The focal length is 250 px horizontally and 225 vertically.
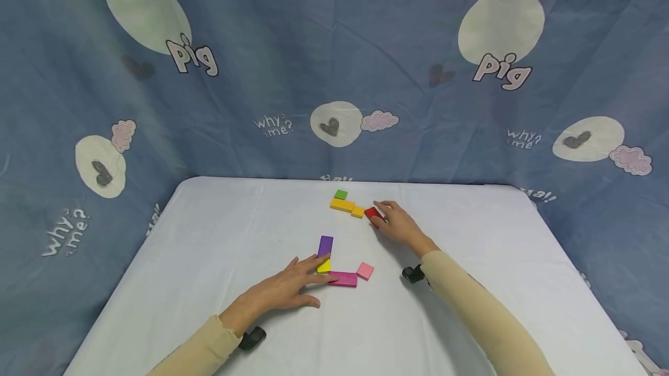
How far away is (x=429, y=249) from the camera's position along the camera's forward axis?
1.596 feet

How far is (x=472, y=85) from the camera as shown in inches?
21.62

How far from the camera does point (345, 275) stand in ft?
1.777

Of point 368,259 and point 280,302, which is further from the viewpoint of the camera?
point 368,259

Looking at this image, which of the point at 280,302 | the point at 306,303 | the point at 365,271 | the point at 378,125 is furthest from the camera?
the point at 378,125

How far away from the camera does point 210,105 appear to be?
0.562 m

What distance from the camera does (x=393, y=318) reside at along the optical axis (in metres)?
0.493

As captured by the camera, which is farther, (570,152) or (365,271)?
(570,152)

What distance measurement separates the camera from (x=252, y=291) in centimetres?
43.5

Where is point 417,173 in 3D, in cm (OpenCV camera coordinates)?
(21.6, -4.5, 73.9)

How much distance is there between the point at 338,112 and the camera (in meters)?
0.563

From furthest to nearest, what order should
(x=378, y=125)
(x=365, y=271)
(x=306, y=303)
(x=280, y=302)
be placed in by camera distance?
1. (x=378, y=125)
2. (x=365, y=271)
3. (x=306, y=303)
4. (x=280, y=302)

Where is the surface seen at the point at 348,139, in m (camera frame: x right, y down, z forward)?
(0.014, -0.134, 0.629)

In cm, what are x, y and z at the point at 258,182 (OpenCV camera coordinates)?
(-23.8, -1.5, 71.4)

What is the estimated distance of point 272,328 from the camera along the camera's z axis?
0.468 metres

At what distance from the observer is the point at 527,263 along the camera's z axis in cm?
58.4

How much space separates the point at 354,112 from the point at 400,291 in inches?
17.48

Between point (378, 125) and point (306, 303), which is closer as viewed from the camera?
point (306, 303)

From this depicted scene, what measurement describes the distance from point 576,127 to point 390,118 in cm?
42.5

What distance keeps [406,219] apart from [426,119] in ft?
0.903

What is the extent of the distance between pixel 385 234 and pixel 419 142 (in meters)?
0.282

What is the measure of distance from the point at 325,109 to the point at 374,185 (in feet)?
0.968

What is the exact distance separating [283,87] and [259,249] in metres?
0.393
